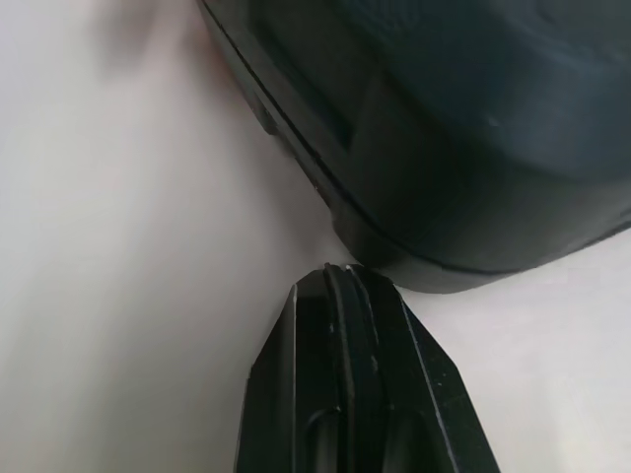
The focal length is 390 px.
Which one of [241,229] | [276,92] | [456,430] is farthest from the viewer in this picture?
[241,229]

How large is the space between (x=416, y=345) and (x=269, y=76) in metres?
0.059

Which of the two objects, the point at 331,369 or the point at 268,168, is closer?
the point at 331,369

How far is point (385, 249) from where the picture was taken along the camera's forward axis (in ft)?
0.241

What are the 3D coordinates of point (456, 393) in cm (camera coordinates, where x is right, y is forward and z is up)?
(2.2, 5.9, -2.4)

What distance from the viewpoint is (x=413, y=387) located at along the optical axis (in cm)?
5.8

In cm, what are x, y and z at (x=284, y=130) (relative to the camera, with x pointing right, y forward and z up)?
(-0.7, 8.5, 2.4)

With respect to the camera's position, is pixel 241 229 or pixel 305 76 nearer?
pixel 305 76

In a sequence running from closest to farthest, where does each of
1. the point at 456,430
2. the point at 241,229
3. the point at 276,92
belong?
the point at 456,430
the point at 276,92
the point at 241,229

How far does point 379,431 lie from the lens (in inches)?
2.21

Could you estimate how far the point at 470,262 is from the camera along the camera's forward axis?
0.068 meters

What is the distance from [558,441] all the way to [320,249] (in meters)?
0.067

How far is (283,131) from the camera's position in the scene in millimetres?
86

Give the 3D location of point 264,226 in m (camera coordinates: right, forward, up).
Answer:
(-0.013, 0.102, 0.003)

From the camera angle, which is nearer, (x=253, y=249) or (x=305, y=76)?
(x=305, y=76)

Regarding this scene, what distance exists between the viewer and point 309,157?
7.8cm

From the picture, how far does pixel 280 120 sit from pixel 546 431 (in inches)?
3.48

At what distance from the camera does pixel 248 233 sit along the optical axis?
0.334 feet

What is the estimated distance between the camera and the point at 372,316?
0.220 feet

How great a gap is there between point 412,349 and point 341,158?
0.112 feet

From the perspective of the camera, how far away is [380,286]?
0.074m

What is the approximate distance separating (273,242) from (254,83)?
0.127 feet
